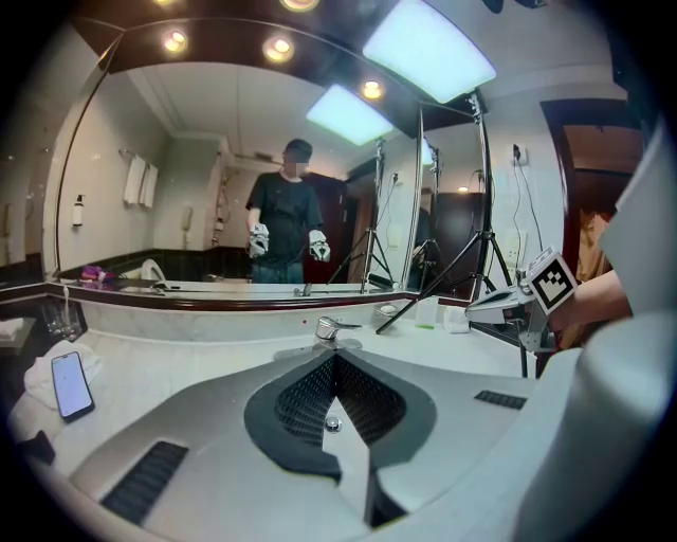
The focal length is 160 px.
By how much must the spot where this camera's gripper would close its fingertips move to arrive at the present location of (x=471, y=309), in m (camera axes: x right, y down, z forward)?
(0.234, 0.018, 0.118)

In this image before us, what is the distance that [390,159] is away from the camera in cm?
103.8

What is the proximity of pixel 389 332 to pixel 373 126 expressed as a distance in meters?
1.074

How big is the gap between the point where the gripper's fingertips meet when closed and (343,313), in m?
0.449

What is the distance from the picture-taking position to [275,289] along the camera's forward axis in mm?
912

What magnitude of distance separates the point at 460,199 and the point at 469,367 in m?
0.894

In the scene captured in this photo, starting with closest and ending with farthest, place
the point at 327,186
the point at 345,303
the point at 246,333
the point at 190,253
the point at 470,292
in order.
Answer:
1. the point at 246,333
2. the point at 345,303
3. the point at 470,292
4. the point at 190,253
5. the point at 327,186

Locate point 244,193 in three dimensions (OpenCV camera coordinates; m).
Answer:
(-1.149, -0.977, 1.774)

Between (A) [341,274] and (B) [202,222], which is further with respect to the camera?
(B) [202,222]

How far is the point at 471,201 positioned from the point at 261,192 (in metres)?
1.293

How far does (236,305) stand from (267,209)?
779mm

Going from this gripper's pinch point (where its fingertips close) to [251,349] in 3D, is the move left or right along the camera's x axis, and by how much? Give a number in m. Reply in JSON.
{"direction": "left", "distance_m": 0.236}

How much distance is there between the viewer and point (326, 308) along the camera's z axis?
1.646 ft

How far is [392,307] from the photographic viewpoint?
587mm

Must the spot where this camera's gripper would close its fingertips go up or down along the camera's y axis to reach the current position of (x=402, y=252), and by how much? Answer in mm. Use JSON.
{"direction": "up", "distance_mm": 168}

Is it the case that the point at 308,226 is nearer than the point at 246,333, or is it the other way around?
the point at 246,333

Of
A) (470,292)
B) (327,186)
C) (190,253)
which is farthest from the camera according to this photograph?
(327,186)

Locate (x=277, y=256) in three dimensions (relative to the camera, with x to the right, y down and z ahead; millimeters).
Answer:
(-389, -87, 1052)

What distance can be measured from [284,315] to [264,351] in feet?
0.375

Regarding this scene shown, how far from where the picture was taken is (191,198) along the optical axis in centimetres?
130.5

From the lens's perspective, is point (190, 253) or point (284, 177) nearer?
point (284, 177)

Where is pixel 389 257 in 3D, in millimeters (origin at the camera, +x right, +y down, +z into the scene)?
(388, -82, 1087)

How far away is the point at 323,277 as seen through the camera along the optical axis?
1.657 m

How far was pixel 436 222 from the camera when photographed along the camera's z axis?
2.811 ft

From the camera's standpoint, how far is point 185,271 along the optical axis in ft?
4.409

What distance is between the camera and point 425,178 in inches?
34.05

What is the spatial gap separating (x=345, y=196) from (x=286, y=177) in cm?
126.5
